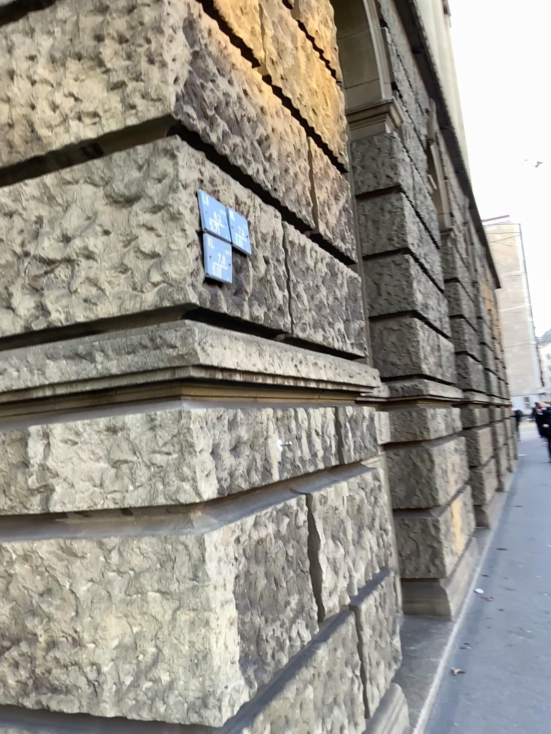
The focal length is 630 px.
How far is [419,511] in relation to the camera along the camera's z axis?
4.76m

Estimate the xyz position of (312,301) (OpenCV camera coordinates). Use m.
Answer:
(0.15, -0.27, 2.55)

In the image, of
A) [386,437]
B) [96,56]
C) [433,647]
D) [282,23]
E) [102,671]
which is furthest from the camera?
[386,437]

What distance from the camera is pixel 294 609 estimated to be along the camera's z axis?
6.59 ft

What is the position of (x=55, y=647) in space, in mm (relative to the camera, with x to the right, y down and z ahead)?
(-587, 749, 1688)

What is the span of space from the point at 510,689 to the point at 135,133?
11.6 ft

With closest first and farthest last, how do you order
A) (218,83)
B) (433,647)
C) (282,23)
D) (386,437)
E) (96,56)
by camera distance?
(96,56) → (218,83) → (282,23) → (433,647) → (386,437)

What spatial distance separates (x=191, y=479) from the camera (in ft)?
5.15

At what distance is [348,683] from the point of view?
94.1 inches

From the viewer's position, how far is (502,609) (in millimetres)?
4843

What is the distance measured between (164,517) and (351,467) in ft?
4.28

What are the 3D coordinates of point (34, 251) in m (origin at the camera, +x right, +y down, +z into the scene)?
(-0.70, -0.34, 1.82)

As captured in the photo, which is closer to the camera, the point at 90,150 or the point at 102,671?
the point at 102,671

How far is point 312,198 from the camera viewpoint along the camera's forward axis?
2.82 meters

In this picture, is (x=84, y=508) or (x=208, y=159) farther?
(x=208, y=159)

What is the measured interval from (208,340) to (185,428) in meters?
0.28

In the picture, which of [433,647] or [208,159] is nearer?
[208,159]

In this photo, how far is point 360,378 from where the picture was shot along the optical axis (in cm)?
302

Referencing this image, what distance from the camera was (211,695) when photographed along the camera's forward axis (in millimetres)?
1531

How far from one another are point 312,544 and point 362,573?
2.04ft

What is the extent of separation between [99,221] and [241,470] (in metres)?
0.80

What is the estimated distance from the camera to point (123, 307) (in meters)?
1.68

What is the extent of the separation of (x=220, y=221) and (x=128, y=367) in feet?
1.69
